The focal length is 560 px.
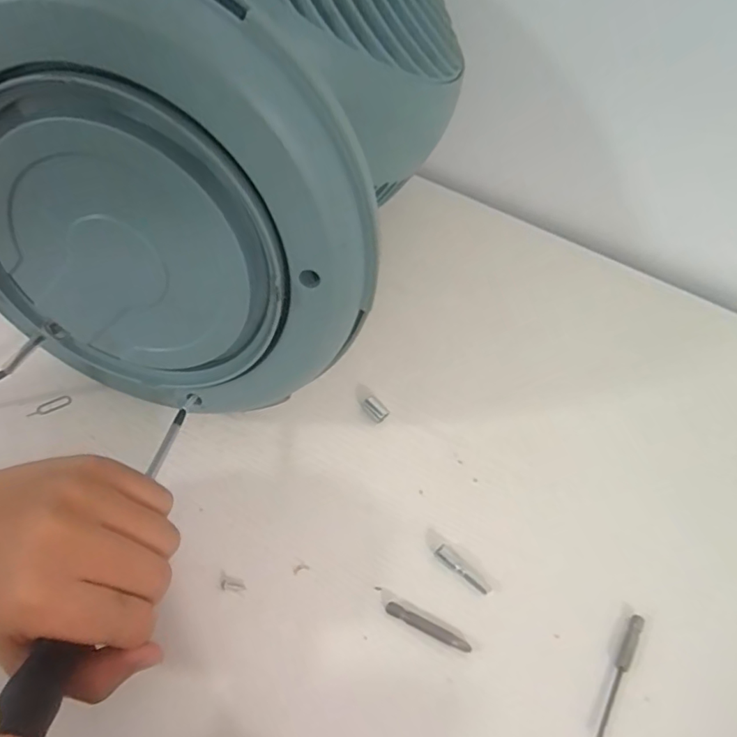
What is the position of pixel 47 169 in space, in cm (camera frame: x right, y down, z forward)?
(-14.1, -8.7, 22.9)

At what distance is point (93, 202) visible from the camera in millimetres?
237

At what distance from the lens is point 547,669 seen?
1.054ft

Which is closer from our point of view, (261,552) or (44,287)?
(44,287)

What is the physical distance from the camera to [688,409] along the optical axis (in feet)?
1.478

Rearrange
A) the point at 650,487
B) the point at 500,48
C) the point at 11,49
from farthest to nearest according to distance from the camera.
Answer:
the point at 500,48 > the point at 650,487 > the point at 11,49

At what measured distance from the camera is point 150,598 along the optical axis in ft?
0.767

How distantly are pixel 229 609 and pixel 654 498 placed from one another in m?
0.288

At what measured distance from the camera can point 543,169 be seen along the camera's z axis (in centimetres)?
53.2

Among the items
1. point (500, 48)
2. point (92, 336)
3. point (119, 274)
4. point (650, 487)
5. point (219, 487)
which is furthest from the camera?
point (500, 48)

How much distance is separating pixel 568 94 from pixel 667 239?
0.157 meters

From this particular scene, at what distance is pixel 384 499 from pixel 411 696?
0.110m

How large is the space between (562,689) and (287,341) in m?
0.240

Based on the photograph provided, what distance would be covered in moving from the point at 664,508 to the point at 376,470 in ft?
0.634

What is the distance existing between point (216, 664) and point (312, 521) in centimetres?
9.5

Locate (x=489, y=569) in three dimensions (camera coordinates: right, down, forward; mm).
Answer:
(70, 122, 348)

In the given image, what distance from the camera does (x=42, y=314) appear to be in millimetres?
296

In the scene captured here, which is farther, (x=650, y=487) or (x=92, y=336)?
(x=650, y=487)

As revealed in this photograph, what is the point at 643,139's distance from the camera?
1.658 ft

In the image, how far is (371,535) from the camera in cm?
34.4

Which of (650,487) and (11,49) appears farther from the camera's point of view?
(650,487)

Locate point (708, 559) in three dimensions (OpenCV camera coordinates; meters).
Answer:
(0.211, 0.122, 0.386)

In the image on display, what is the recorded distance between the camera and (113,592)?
22.0 cm
